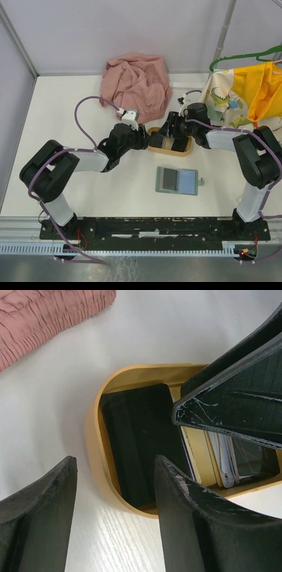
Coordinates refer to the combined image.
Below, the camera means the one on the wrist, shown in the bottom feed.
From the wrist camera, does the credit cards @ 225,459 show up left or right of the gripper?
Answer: right
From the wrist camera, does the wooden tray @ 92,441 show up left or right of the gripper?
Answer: left
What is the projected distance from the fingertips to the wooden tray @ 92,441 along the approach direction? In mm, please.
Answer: 23 millimetres
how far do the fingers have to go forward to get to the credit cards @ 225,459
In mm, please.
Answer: 37 millimetres
